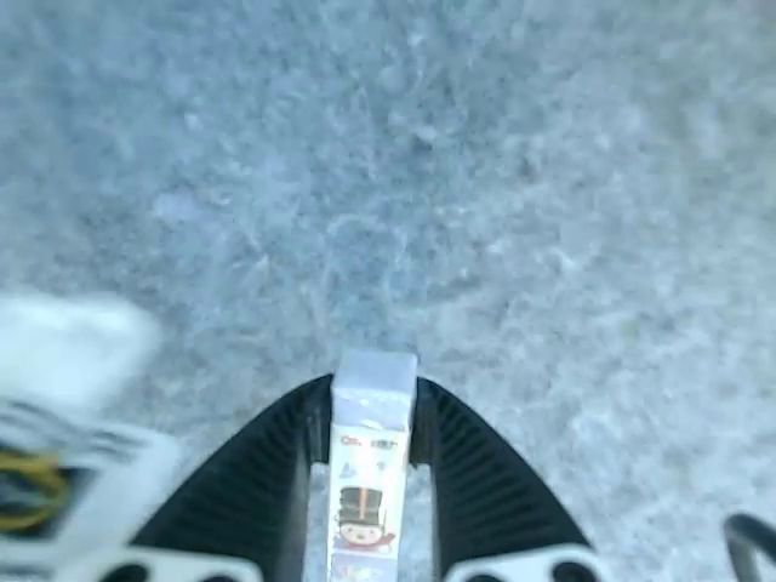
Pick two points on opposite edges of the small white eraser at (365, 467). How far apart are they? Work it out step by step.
True size ~ 1.7 cm
Edge pixels: (330, 465), (406, 470)
Size in pixels = sqrt((406 - 330)**2 + (470 - 465)**2) = 76 px
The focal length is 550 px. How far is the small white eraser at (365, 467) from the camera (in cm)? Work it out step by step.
Depth = focal length * true size / size in pixels = 550 * 1.7 / 76 = 12.3 cm
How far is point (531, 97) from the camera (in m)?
0.13
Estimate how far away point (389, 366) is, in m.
0.12
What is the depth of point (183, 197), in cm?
14.4
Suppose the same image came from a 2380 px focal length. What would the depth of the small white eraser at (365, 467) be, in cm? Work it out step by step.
Depth = focal length * true size / size in pixels = 2380 * 1.7 / 76 = 53.2 cm
